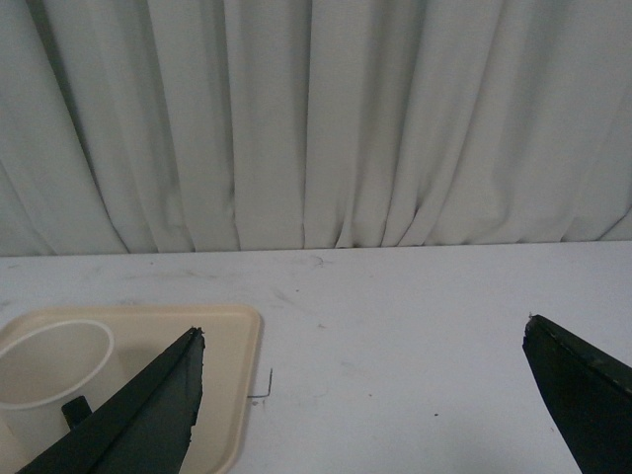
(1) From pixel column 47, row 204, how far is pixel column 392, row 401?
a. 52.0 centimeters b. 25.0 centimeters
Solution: a
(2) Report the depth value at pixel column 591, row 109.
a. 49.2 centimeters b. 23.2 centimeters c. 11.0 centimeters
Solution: a
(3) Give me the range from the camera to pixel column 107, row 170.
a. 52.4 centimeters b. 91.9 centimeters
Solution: a
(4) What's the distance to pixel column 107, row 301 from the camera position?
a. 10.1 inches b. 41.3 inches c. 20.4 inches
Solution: c
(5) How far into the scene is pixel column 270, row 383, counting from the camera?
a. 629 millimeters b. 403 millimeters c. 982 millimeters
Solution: b
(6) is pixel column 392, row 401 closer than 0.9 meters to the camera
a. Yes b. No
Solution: a
